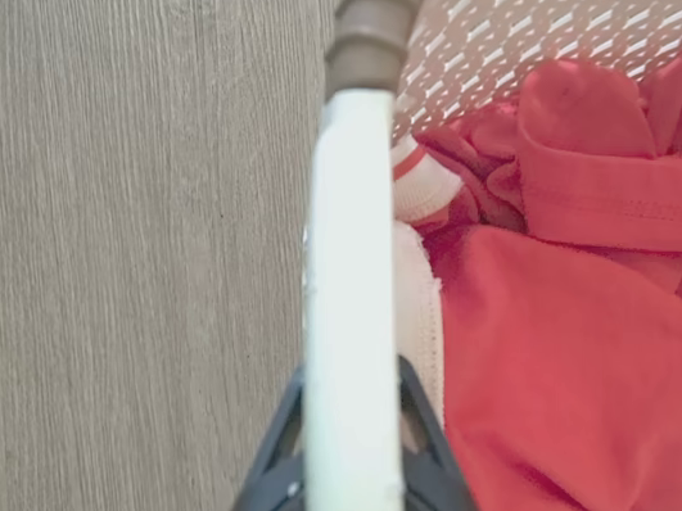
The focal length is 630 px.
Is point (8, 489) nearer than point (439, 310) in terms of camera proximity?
No

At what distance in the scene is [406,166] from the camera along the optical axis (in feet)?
0.56

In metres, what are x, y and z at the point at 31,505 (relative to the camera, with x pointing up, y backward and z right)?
(-0.158, -0.392, -0.196)

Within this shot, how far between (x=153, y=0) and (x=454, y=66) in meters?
0.33

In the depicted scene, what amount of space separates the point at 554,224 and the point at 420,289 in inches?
2.14

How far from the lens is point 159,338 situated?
41.2 centimetres

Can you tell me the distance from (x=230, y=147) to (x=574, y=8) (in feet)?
0.99

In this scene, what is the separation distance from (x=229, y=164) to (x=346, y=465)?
37.6cm

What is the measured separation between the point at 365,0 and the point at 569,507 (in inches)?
5.57

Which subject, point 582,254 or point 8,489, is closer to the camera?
point 582,254

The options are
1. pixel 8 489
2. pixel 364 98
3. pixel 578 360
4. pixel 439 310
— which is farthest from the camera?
pixel 8 489

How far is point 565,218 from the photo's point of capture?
0.577 ft

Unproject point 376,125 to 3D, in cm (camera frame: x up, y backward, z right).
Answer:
(1.7, -8.4, 0.5)

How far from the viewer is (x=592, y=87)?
17.3 cm

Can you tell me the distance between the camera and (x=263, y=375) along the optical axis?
1.397 ft

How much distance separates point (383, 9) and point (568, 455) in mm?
126

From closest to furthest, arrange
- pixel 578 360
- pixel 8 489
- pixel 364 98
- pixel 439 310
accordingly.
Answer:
pixel 364 98, pixel 439 310, pixel 578 360, pixel 8 489

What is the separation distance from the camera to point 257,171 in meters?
0.43

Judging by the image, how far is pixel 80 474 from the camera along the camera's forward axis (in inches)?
15.70

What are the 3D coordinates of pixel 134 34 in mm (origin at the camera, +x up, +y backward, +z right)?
(144, -421, -134)

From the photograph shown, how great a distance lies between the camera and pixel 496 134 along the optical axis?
0.584 feet

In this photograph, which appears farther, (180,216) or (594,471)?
(180,216)

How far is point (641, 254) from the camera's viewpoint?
180 mm
